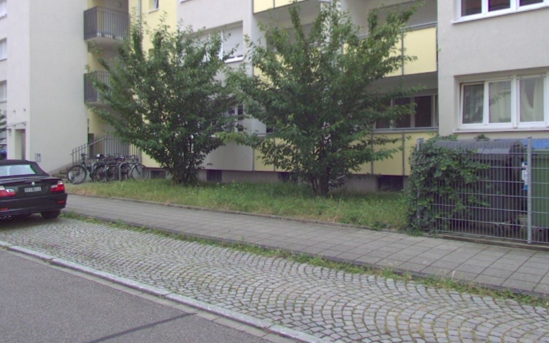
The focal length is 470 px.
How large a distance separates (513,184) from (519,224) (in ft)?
1.88

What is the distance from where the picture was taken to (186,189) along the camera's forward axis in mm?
14469

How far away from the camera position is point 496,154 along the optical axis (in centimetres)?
691

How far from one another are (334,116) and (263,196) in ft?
8.60

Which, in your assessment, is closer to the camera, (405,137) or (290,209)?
(290,209)

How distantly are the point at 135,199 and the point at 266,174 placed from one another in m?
5.24

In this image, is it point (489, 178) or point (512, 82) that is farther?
point (512, 82)

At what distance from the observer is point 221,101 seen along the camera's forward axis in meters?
15.3

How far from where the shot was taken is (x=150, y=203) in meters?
12.2

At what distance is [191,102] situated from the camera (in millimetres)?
14189

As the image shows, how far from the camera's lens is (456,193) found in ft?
24.0

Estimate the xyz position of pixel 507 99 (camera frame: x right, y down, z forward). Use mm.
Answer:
(5882, -1774, 11913)

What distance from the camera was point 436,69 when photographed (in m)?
12.5

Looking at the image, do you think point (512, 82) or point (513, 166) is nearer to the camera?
point (513, 166)

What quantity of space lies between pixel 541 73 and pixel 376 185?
5.09m

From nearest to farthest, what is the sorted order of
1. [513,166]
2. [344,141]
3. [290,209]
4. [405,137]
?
[513,166] < [290,209] < [344,141] < [405,137]

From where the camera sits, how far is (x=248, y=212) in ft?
33.6

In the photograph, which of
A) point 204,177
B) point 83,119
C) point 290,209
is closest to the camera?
point 290,209

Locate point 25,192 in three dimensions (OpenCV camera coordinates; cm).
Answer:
(-508, 42, 950)

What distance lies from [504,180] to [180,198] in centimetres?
755

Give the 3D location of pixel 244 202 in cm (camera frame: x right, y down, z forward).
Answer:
(-68, 66, 1062)

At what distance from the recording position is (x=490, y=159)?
23.1 ft

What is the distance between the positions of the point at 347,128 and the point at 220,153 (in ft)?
25.3
